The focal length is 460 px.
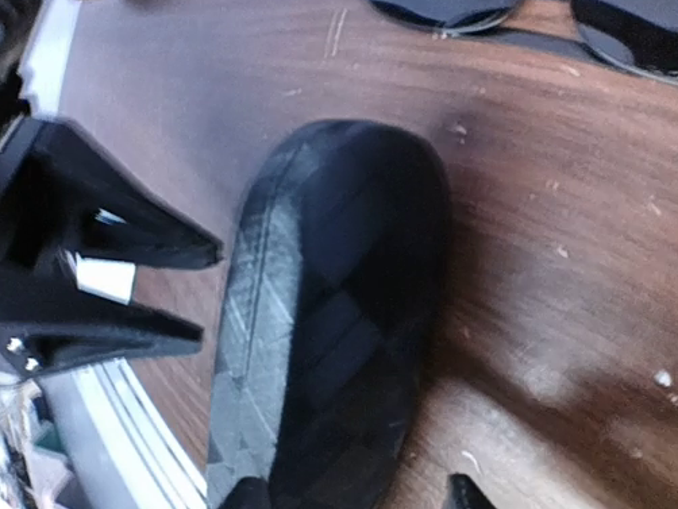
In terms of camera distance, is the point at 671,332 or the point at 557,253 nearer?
the point at 671,332

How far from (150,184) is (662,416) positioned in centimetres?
27.6

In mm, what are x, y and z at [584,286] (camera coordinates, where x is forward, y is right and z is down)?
(100, 60, 8)

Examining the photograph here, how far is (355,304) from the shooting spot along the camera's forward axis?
0.332ft

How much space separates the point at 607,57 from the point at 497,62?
0.03 metres

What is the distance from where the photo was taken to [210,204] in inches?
8.47

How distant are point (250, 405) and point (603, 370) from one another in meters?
0.09

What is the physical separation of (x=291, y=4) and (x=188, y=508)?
29.6 cm

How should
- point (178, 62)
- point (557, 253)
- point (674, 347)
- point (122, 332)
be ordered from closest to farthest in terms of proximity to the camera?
point (674, 347) → point (557, 253) → point (122, 332) → point (178, 62)

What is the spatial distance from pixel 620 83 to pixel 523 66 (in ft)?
0.09

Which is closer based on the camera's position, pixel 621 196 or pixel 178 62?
pixel 621 196

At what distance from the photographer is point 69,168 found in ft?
0.44

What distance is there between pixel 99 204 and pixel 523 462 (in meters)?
0.16

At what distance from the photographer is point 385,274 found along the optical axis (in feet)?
0.34

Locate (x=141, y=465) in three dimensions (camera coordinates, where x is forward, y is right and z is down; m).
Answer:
(0.307, -0.154, 0.163)

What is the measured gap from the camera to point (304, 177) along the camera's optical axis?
9.5 centimetres

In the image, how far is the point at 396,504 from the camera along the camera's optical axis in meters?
0.14

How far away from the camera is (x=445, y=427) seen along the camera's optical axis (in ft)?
0.42

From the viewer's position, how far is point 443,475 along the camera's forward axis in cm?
13.0

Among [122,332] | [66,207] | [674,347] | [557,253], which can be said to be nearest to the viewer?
[674,347]

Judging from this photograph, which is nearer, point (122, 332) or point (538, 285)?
point (538, 285)

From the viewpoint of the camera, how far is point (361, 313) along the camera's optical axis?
0.337ft

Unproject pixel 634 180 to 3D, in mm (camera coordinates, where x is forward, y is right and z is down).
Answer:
(91, 69, -17)
